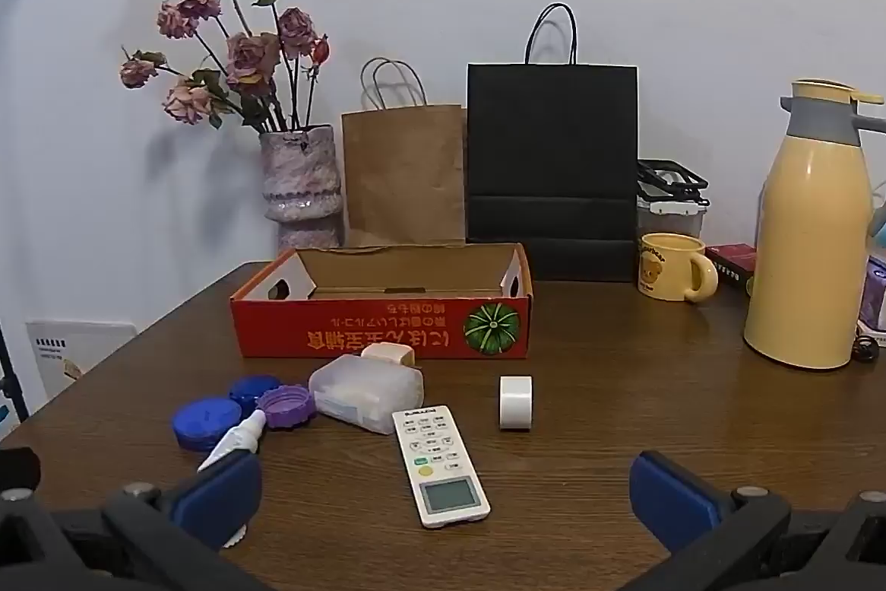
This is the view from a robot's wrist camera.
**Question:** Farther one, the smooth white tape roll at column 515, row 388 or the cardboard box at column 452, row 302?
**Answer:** cardboard box

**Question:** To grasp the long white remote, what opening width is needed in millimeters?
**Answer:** 46

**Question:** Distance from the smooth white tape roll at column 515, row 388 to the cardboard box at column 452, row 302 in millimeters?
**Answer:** 149

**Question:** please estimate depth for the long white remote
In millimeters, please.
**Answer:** 376

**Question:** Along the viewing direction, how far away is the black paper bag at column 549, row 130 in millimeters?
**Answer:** 776

